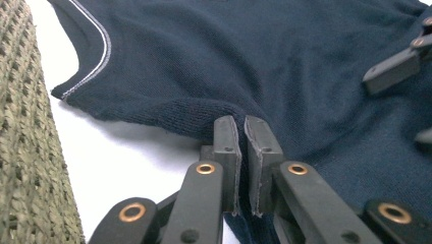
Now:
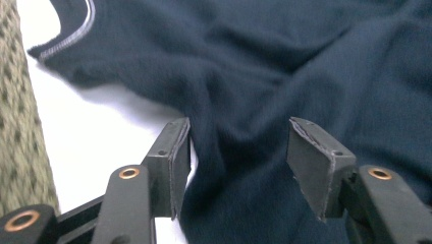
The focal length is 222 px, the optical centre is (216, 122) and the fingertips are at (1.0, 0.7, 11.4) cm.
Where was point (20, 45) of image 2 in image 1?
[44, 85]
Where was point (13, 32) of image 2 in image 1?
[37, 74]
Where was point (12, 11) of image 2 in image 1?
[34, 50]
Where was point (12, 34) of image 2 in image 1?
[37, 76]
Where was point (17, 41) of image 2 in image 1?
[41, 82]
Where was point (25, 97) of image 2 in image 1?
[53, 142]
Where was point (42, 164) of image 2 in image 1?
[72, 212]
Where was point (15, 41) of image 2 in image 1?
[39, 83]
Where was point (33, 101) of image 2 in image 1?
[58, 144]
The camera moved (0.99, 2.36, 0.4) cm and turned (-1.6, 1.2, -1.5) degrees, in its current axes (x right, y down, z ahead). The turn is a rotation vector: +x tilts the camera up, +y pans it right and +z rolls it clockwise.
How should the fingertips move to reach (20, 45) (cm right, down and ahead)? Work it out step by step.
Same point in image 1: (44, 85)
Lens distortion: small
Corrected for the turn = (44, 85) rotated by (1.6, -1.2, 1.5) degrees = (37, 73)
Parallax in y = 73 - 45 = 28 px
Pixels from centre = 73 - 122 = -49 px
Depth = (focal length × move down - pixels from centre × move ahead) / parallax = (222 × 2.36 - (-49) × 0.4) / 28 = (523.92 - (-19.6)) / 28 = 543.52 / 28 = 19.4 cm
Right of the camera ≈ -17.3 cm
Down from the camera ≈ -6.8 cm
From the fingertips = (right, down, depth) - fingertips = (-17.3, -6.8, 19.4) - (1.0, 0.7, 11.4) = (-18.3, -7.5, 8.0) cm
Would closing now pinch that exact spot? no
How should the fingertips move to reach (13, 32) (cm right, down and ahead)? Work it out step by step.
Same point in image 1: (37, 74)
Lens distortion: small
Corrected for the turn = (37, 74) rotated by (1.6, -1.2, 1.5) degrees = (29, 62)
Parallax in y = 62 - 32 = 30 px
Pixels from centre = 62 - 122 = -60 px
Depth = (focal length × move down - pixels from centre × move ahead) / parallax = (222 × 2.36 - (-60) × 0.4) / 30 = (523.92 - (-24)) / 30 = 547.92 / 30 = 18.3 cm
Right of the camera ≈ -16.9 cm
Down from the camera ≈ -7.5 cm
From the fingertips = (right, down, depth) - fingertips = (-16.9, -7.5, 18.3) - (1.0, 0.7, 11.4) = (-17.9, -8.2, 6.9) cm
Would closing now pinch that exact spot? no
